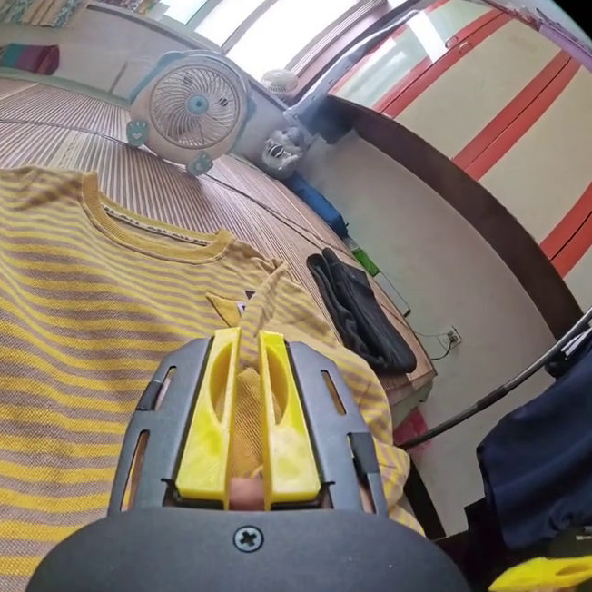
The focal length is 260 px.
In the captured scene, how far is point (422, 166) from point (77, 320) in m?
1.919

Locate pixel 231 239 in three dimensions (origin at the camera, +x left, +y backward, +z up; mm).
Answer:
(130, -512, 119)

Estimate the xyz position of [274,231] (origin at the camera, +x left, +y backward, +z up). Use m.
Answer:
(0.065, -0.820, 0.207)

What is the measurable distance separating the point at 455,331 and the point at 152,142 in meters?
1.848

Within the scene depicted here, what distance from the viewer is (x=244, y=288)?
45.2cm

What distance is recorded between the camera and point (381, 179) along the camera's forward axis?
1.935 metres

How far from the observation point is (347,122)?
1.884m

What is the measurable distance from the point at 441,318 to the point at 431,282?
0.247m

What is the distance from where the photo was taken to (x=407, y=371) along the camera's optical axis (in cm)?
78.3

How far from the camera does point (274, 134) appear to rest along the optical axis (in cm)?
193.0

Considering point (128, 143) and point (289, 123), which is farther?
point (289, 123)

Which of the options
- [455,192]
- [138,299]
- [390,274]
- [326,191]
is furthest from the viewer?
[326,191]

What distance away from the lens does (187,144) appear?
66.9 cm

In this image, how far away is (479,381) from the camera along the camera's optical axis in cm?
138.6

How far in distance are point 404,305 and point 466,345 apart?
505 millimetres

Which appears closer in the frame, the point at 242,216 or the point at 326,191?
the point at 242,216

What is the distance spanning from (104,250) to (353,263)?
1.412 m

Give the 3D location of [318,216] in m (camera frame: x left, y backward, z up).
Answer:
(-0.173, -1.890, 0.591)

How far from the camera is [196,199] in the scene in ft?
2.011

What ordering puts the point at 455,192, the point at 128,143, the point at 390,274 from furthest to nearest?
the point at 390,274 → the point at 455,192 → the point at 128,143

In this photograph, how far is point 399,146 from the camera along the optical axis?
1548mm

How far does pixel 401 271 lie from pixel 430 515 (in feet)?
5.953

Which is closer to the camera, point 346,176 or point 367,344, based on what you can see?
point 367,344
